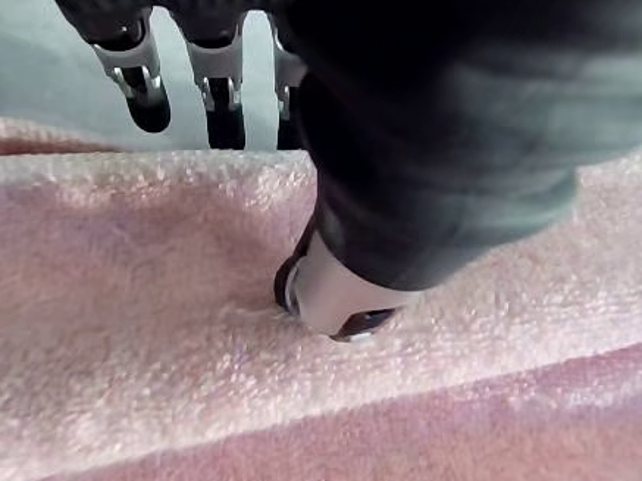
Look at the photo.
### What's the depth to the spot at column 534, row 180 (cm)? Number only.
6.3

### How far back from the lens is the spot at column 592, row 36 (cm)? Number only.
4.7

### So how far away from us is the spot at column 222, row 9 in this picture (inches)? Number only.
3.2

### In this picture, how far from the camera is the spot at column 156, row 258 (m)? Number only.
0.108

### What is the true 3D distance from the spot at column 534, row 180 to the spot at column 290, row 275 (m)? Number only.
0.047

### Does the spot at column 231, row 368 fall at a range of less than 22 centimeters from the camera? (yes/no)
Yes

